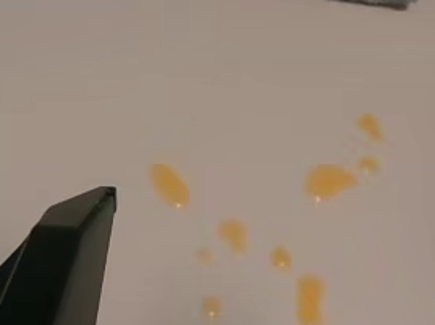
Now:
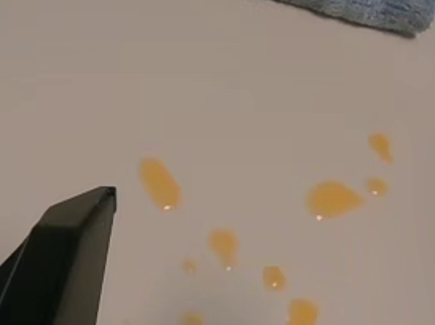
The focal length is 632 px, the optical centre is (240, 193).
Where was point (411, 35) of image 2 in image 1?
[404, 7]
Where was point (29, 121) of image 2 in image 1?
[64, 104]
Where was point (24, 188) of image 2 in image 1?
[67, 164]
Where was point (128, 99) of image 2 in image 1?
[150, 78]
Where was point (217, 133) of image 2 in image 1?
[234, 103]
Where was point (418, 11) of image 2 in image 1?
out of view
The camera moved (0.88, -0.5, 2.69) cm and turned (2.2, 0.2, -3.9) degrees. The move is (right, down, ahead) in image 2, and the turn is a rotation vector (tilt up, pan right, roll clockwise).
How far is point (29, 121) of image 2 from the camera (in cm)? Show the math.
Same point in image 1: (64, 104)
Lens distortion: small
Corrected for the turn = (64, 104) rotated by (-2.2, -0.2, 3.9) degrees = (68, 117)
Disparity in x = 68 - 29 = 39 px
Pixels from centre = 68 - 240 = -172 px
Depth = (focal length × move right - pixels from centre × move ahead) / disparity = (632 × 0.88 - (-172) × 2.69) / 39 = (556.16 - (-462.68)) / 39 = 1018.84 / 39 = 26.1 cm
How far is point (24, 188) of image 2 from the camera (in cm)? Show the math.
Same point in image 1: (67, 164)
Lens distortion: small
Corrected for the turn = (67, 164) rotated by (-2.2, -0.2, 3.9) degrees = (66, 176)
Disparity in x = 66 - 24 = 42 px
Pixels from centre = 66 - 240 = -174 px
Depth = (focal length × move right - pixels from centre × move ahead) / disparity = (632 × 0.88 - (-174) × 2.69) / 42 = (556.16 - (-468.06)) / 42 = 1024.22 / 42 = 24.4 cm
